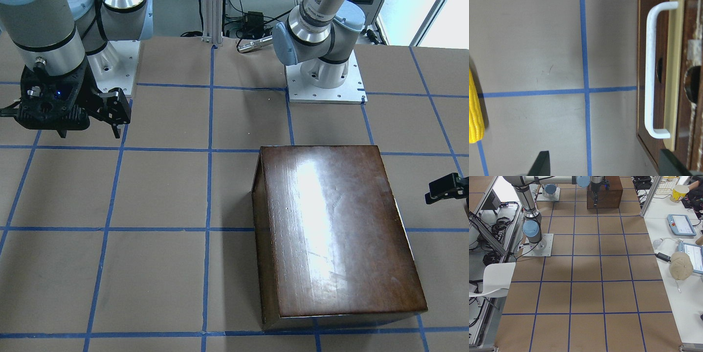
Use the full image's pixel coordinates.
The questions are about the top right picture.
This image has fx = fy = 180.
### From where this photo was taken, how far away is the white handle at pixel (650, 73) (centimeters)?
21.9 cm

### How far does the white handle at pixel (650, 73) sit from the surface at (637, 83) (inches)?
6.3 in

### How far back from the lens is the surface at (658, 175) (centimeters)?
44.7 cm

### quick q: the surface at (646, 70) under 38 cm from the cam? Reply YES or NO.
YES

